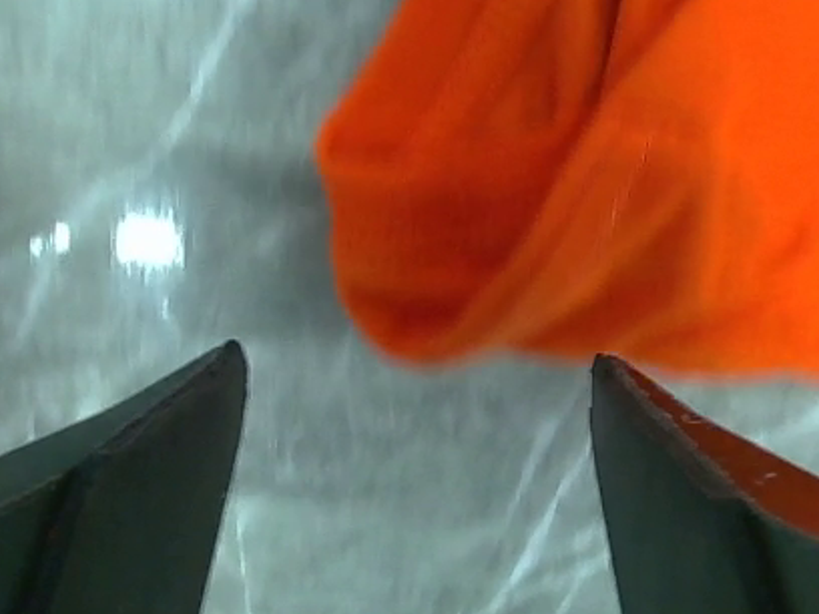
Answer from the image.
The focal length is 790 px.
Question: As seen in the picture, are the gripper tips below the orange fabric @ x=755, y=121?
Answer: Yes.

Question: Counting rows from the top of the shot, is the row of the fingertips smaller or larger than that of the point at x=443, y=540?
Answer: The row number is smaller for the fingertips.

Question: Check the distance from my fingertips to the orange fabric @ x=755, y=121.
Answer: Distance from the claw tips to the orange fabric @ x=755, y=121 is estimated at 0.087 meters.

